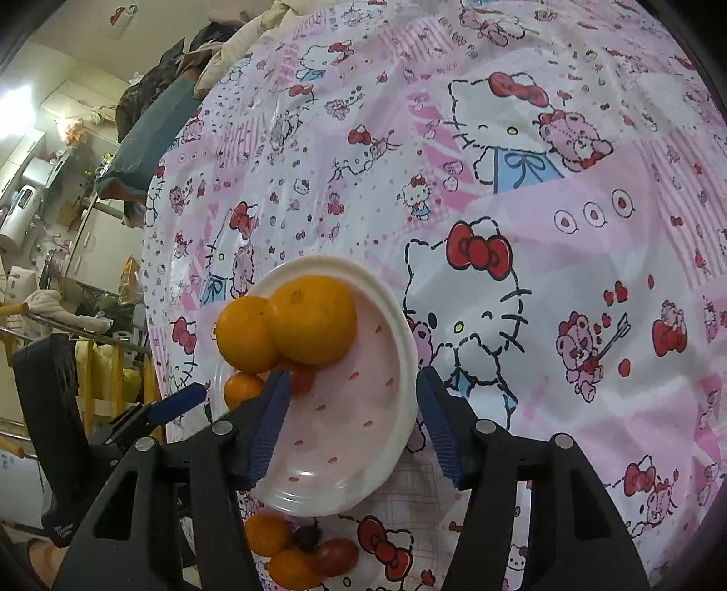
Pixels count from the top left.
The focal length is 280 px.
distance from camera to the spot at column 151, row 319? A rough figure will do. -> Estimated at 0.39 meters.
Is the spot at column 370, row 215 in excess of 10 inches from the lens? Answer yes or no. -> no
